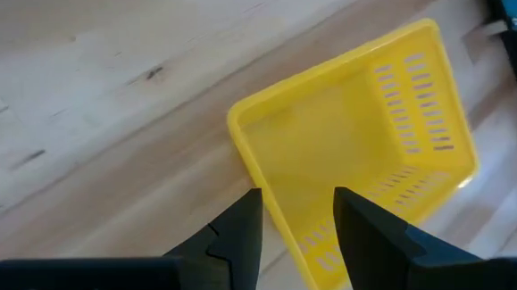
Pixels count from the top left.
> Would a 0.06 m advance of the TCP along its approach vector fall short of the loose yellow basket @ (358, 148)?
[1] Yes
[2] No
1
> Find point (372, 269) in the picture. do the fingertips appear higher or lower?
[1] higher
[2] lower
1
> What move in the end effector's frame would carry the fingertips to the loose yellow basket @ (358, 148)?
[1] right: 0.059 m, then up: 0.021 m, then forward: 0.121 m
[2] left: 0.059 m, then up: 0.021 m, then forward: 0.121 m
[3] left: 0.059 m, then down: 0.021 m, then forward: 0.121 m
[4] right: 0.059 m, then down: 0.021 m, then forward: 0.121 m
4
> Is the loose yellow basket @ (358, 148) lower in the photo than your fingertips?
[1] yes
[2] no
2
